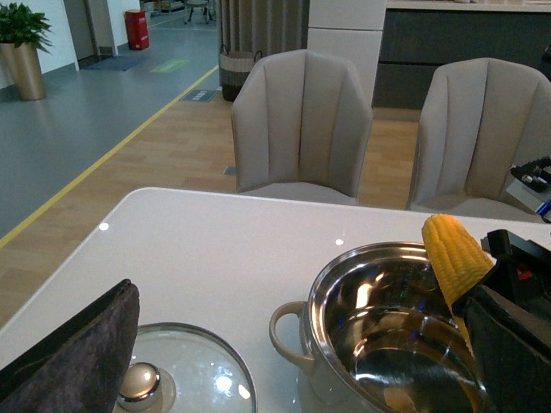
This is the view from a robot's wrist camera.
Operator: How much further from the camera does the spot at x=438, y=384 appear to be than the spot at x=53, y=397?
(A) 200 mm
(B) 659 mm
(C) 363 mm
Robot: C
Operator: How much further from the camera does the spot at x=425, y=300 appear to be than the spot at x=491, y=356?
(A) 192 mm
(B) 369 mm
Robot: B
Operator: How much further from the camera does the spot at x=459, y=110 appear to be than the spot at x=451, y=298?
(A) 2076 mm
(B) 1030 mm
(C) 4180 mm
(D) 512 mm
Robot: B
Operator: Give me the direct distance from the spot at x=425, y=300 to the spot at x=459, y=110.
(A) 1064 mm
(B) 750 mm
(C) 529 mm
Robot: A
Operator: How far back from the lens is the spot at x=210, y=365?
(A) 489 mm
(B) 228 mm
(C) 106 mm
(D) 1051 mm
Robot: A
Operator: What is the Euclidean distance between the spot at x=438, y=384 and the spot at x=451, y=298?
(A) 179 mm
(B) 341 mm
(C) 650 mm
Robot: A
Operator: Measure the spot at x=210, y=365 to the spot at x=53, y=397, straight line.
(A) 458 mm
(B) 257 mm
(C) 817 mm
Robot: A
